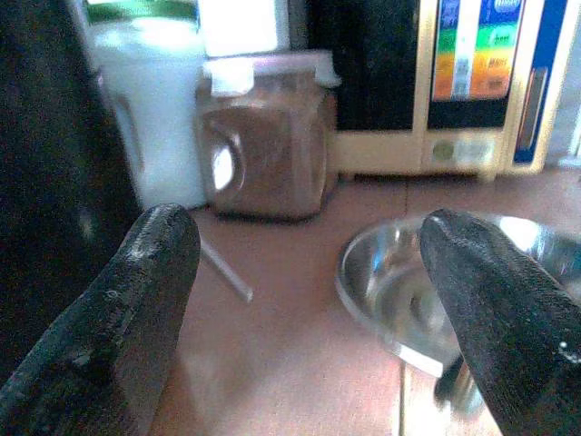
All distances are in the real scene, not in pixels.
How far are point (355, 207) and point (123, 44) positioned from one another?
0.26 metres

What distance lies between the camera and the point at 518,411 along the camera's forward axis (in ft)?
0.21

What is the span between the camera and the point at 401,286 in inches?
8.98

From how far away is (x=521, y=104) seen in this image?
1.137 feet

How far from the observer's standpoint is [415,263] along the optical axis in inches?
9.56

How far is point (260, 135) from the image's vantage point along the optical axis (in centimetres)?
30.8

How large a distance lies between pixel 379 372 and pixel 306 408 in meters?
0.04

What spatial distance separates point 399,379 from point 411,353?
17 mm

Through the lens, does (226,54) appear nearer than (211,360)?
No

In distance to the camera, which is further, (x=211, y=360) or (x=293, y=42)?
(x=293, y=42)

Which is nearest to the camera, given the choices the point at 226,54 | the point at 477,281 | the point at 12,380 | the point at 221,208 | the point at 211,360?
the point at 12,380

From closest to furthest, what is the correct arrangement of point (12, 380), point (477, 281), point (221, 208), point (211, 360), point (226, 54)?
point (12, 380)
point (477, 281)
point (211, 360)
point (226, 54)
point (221, 208)

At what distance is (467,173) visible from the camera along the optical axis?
15.53 inches

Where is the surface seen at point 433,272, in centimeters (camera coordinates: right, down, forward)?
(3.7, 1.5, 9.6)

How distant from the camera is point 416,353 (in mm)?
166

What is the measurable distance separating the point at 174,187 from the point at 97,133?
8.66 inches

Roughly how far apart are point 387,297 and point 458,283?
0.14m

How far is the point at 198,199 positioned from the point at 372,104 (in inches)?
8.02

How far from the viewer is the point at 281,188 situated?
0.32 meters

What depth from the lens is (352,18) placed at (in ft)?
1.15

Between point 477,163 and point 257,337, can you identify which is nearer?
point 257,337

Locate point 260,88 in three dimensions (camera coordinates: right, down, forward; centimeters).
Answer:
(-2.7, -10.4, 29.7)

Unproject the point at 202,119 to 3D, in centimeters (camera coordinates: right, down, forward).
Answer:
(-8.0, -8.5, 32.0)
